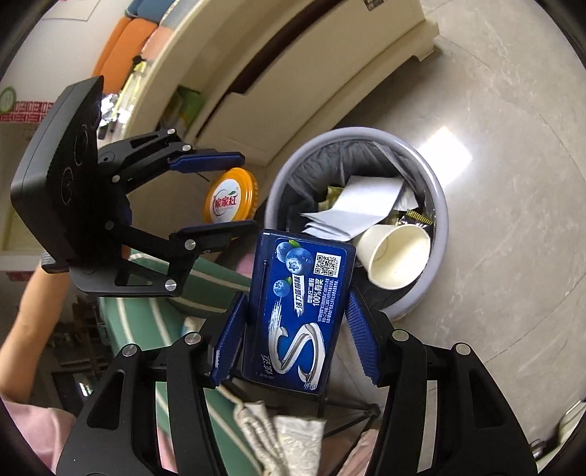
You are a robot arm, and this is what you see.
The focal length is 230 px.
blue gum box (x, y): [297, 311]
